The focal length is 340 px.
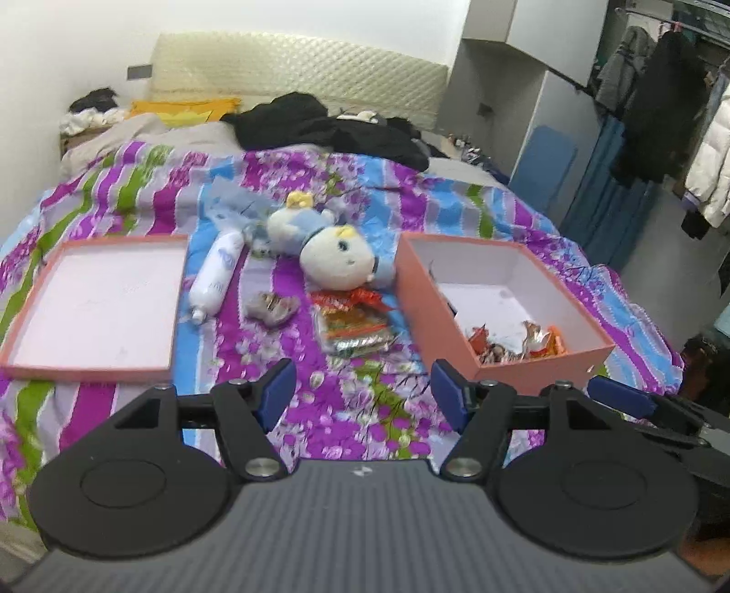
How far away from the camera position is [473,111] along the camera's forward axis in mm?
2126

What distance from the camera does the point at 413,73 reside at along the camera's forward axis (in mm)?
1856

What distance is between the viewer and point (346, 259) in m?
0.59

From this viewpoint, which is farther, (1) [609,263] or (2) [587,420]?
(1) [609,263]

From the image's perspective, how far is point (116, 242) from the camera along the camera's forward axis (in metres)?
0.58

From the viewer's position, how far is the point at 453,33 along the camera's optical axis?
1776 millimetres

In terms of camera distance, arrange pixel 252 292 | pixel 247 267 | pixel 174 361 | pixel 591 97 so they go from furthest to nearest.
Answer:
pixel 591 97, pixel 247 267, pixel 252 292, pixel 174 361

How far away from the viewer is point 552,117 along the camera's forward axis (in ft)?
5.83

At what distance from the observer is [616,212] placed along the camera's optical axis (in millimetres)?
1958

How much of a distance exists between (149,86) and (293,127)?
1390 millimetres

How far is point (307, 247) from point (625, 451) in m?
0.59

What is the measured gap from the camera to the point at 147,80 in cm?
149.1

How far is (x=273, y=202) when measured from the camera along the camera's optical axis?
29.53 inches

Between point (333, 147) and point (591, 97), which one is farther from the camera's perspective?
point (591, 97)

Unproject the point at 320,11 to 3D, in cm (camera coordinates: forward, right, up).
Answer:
(153.7, -25.9, 164.4)

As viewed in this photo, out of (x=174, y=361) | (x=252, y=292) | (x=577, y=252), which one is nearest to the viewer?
(x=174, y=361)

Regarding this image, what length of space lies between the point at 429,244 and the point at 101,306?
63.6cm

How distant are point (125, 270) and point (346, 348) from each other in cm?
46.0

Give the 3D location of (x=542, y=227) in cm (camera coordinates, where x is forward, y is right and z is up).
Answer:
(106.0, 61.7, 20.5)

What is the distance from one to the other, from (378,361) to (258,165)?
58.2 cm

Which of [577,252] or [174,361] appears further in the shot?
[577,252]

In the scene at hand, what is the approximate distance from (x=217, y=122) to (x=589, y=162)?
253.3cm

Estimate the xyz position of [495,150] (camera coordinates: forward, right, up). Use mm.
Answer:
(2156, 926, 963)
